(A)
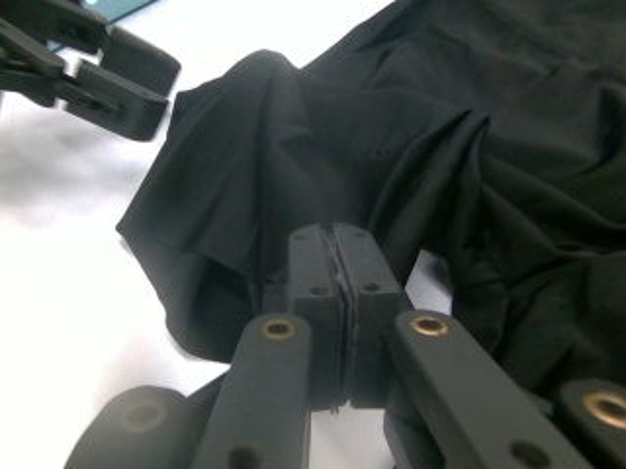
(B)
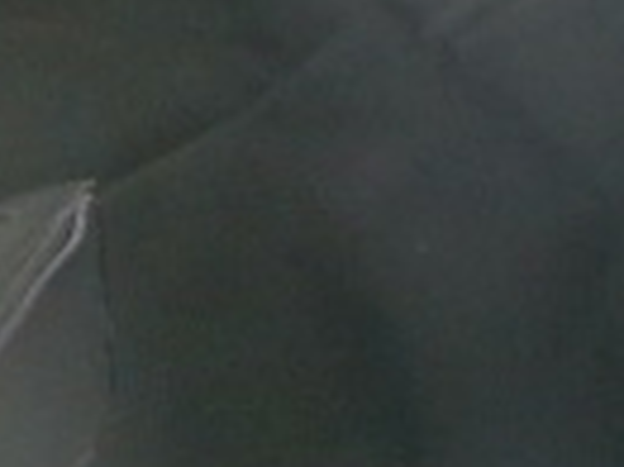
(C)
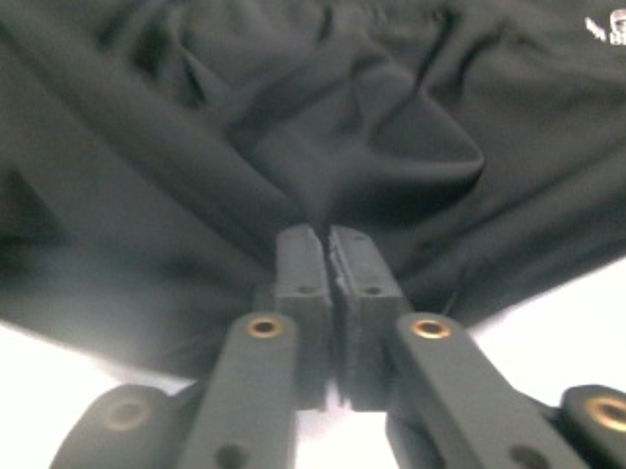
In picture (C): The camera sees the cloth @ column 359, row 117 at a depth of 7.6 inches.
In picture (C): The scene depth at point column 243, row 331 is 2.7 inches.
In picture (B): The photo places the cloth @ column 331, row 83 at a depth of 6.5 inches.
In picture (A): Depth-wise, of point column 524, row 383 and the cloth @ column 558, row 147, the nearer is point column 524, row 383.
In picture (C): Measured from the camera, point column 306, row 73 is 8.1 inches away.
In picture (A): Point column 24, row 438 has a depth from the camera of 5.6 inches.
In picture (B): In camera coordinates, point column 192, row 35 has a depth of 7.0 inches.
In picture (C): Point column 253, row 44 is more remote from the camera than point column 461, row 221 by 2.5 inches.
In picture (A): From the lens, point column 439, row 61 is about 9.6 inches away.
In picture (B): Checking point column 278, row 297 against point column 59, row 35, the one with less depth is point column 278, row 297.
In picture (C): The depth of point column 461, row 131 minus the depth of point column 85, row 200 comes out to 1.6 inches.
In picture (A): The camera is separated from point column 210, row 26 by 11.7 inches.
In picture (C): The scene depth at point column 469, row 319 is 5.3 inches.
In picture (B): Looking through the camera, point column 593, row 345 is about 4.7 inches away.
